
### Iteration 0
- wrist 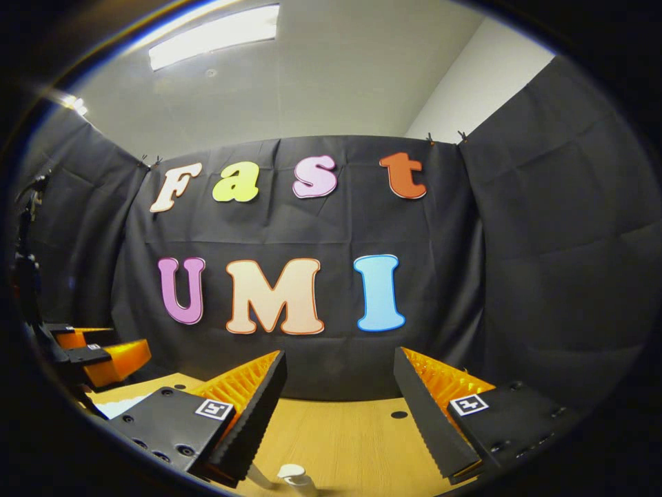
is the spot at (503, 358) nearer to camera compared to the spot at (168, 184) yes
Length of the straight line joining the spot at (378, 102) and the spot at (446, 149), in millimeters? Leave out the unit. 1695
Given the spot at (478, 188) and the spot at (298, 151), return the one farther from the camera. spot at (298, 151)
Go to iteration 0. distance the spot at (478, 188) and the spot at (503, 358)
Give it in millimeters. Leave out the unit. 888
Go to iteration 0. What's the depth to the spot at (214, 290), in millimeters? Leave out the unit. 781

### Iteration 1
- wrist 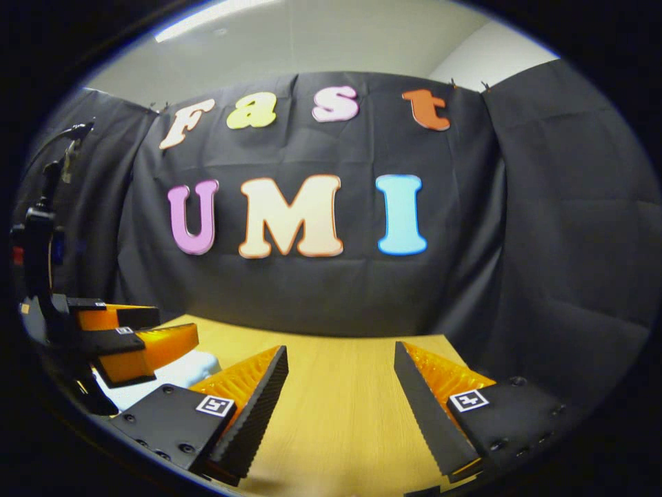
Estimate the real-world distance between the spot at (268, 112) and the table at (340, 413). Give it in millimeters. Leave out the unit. 1266
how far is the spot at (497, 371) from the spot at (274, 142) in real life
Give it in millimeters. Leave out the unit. 1486
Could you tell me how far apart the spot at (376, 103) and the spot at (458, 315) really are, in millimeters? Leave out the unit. 1108
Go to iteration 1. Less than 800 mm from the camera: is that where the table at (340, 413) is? yes
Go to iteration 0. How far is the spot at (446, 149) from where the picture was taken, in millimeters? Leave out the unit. 1020
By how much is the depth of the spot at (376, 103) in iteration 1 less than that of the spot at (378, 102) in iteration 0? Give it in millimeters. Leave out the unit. 1268
